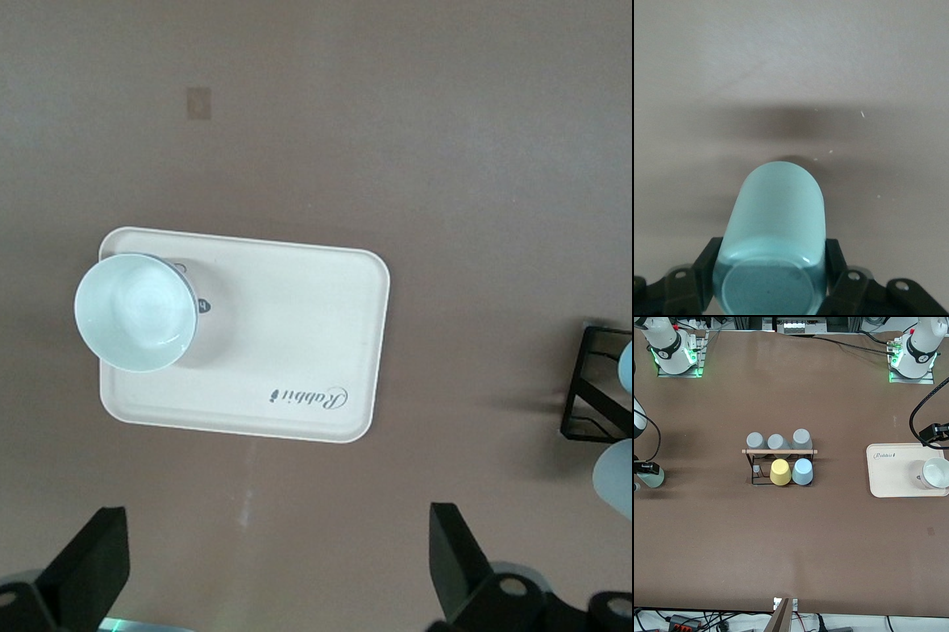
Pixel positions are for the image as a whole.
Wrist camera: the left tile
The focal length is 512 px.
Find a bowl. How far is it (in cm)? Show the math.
Location: (140, 314)
Endpoints: (74, 312), (198, 312)
Size in pixels = 198 - 74 = 124 px
Physical size: about 12.1 cm
Depth = focal length * physical size / size in pixels = 512 * 12.1 / 124 = 50.0 cm
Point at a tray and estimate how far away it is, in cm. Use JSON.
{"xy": [297, 337], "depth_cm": 55.8}
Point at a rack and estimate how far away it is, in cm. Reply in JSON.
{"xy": [579, 394], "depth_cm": 54.8}
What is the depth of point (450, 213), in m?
0.526
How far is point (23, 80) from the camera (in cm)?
50.1
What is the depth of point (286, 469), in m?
0.599
